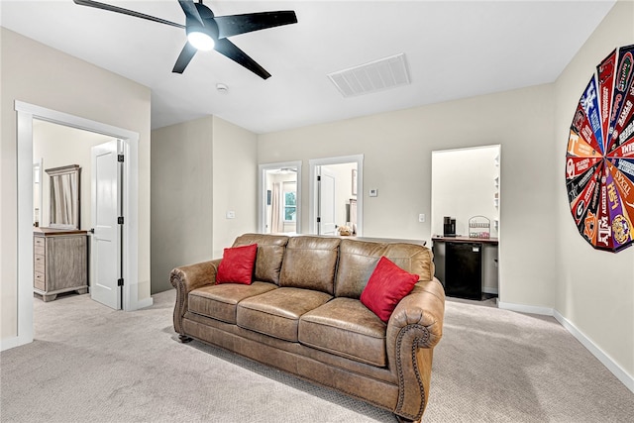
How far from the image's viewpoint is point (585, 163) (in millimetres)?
2479

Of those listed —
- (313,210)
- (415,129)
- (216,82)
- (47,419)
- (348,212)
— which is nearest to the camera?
(47,419)

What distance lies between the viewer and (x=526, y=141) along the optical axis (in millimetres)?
3410

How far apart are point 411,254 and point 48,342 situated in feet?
10.9

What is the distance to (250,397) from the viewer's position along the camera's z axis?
1.78 meters

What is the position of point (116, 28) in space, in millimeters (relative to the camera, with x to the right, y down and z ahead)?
(-1714, -1566, 2375)

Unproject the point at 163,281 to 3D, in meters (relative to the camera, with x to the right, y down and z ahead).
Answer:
(-2.73, 1.25, 4.95)

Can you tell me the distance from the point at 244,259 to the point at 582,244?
10.4 ft

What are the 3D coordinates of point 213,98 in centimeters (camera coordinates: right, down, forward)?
(-141, -154, 379)

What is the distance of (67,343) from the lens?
2.50 metres

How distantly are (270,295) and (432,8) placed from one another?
257cm

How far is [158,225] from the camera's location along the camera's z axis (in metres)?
5.06

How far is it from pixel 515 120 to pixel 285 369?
3818 millimetres

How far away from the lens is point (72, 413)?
1632mm

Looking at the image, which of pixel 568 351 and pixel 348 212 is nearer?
pixel 568 351

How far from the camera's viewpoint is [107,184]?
11.5ft

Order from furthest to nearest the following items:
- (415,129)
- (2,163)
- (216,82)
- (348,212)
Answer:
(348,212) > (415,129) > (216,82) > (2,163)

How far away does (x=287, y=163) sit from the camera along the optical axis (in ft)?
16.7

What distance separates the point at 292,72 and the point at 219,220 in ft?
8.37

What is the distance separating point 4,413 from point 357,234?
3.93 meters

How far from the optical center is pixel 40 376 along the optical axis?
199 centimetres

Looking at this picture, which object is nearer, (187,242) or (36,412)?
(36,412)

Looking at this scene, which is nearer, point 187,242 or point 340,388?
point 340,388
